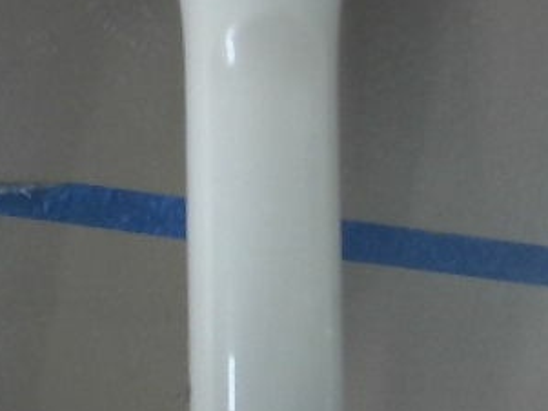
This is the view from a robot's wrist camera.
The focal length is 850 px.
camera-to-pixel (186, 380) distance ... 0.206 meters.
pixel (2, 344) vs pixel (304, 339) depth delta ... 0.074 meters.
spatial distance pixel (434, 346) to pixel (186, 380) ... 0.060 meters.
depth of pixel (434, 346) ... 0.209 meters.
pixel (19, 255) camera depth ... 0.188 meters.
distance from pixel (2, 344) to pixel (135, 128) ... 0.061 meters.
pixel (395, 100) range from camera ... 0.187 meters.
